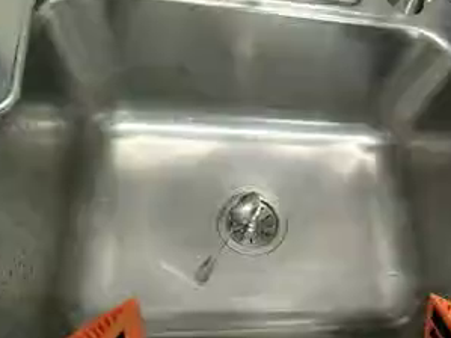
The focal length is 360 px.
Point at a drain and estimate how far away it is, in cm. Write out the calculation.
Pixel: (255, 234)
Edge pixels: (236, 193), (262, 253)
Size in the image = √((262 - 236)² + (253 - 193)²) = 65 px
True size ≈ 10.6 cm
Distance from the camera = focal length × true size / size in the image = 360 × 10.6 / 65 = 58.7 cm
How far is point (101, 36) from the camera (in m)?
0.453
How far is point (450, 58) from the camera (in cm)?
48.8
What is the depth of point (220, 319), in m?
0.507
